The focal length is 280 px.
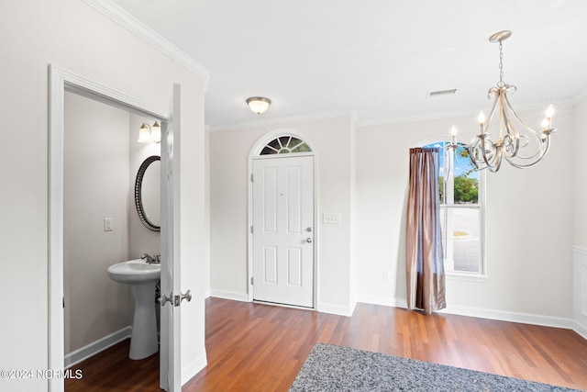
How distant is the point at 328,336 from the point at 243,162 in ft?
8.20

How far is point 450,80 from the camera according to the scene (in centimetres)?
258

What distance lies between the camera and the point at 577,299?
3020 mm

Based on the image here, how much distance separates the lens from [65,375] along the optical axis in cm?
226

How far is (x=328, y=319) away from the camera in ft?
11.0

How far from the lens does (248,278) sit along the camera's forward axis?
13.0ft

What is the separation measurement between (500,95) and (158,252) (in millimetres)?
3190

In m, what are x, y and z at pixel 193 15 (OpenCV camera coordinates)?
(-0.60, -1.09, 1.67)

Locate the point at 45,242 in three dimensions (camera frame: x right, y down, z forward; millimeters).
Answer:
(-1140, 215, 1274)

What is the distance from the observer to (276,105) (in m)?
3.24

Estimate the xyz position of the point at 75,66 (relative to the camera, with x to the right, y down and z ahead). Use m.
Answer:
(-1.11, -0.66, 1.42)

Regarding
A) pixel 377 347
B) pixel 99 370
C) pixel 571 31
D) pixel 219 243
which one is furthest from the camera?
pixel 219 243

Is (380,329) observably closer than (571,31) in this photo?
No

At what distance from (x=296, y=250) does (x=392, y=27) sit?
2732 millimetres

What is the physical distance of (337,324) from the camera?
320 cm

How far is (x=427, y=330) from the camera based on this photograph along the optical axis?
3.06 m

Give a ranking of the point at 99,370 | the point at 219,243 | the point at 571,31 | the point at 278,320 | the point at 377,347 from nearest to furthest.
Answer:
the point at 571,31 < the point at 99,370 < the point at 377,347 < the point at 278,320 < the point at 219,243

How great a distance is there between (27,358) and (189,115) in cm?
170

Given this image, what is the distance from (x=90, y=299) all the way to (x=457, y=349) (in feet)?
11.4

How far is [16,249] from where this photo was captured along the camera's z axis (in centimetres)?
118

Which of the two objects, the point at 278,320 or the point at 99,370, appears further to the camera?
the point at 278,320

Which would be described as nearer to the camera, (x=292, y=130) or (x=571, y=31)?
(x=571, y=31)

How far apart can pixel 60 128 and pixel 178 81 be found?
0.97 meters
